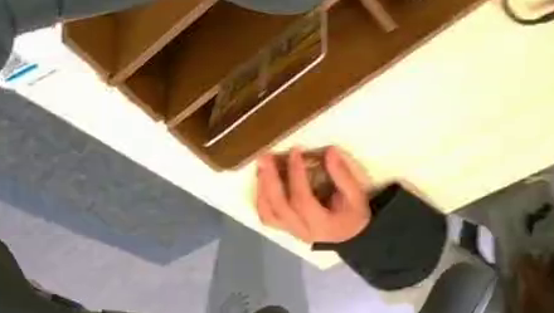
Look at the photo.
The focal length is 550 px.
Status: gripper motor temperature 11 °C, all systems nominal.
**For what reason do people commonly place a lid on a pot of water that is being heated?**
A lid traps heat and steam, so the water boils sooner.

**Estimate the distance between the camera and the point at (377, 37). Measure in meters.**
Around 0.21 meters.

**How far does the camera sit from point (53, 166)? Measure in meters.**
Its depth is about 1.64 meters.

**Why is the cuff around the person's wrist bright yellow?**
The cuff is black, not yellow.

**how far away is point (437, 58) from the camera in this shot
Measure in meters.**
0.40 meters.

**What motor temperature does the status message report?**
The reported gripper motor temperature is 11 °C.

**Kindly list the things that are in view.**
A hand, a dark sleeve, a brown organizer, a pale tabletop and a grey floor.

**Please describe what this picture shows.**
A person's hand holds a brownish object on a pale tabletop beside a brown compartmented organizer, seen from a tilted angle.

